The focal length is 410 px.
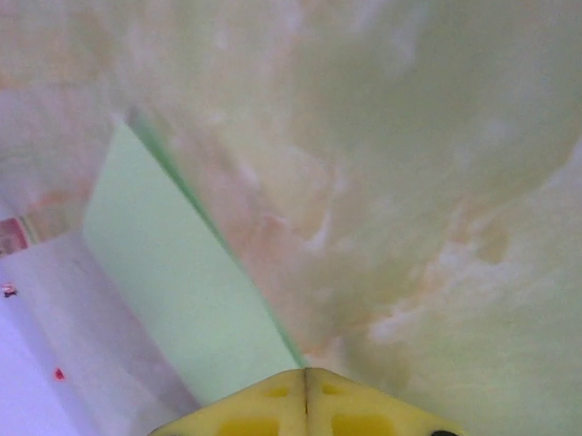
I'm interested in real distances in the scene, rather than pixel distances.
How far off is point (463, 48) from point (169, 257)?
0.407 feet

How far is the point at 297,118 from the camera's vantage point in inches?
3.13

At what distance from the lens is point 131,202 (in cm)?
15.6

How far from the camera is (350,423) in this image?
7.0 cm

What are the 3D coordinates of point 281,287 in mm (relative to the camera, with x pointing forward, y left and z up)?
(106, 3, -18)

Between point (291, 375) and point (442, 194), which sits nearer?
point (442, 194)

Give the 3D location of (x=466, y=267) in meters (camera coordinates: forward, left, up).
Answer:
(0.065, -0.029, -0.008)

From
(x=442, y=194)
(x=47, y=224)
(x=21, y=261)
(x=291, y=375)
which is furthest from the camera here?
(x=21, y=261)

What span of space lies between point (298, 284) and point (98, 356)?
0.308 m

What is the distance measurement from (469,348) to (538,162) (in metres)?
0.036

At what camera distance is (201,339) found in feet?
0.525

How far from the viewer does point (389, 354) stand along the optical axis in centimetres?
8.6

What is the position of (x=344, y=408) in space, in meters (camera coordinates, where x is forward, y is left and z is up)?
(0.071, -0.009, -0.034)

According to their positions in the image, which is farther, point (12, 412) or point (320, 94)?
point (12, 412)

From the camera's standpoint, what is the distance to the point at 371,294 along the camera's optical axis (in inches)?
3.29

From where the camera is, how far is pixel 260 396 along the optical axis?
0.076 meters

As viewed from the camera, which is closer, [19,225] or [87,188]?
[87,188]

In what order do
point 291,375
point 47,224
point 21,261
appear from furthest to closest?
point 21,261 → point 47,224 → point 291,375

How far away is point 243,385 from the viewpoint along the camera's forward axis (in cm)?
14.9

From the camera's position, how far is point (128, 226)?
168 mm

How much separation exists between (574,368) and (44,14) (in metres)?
0.182

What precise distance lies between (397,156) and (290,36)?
2.9cm
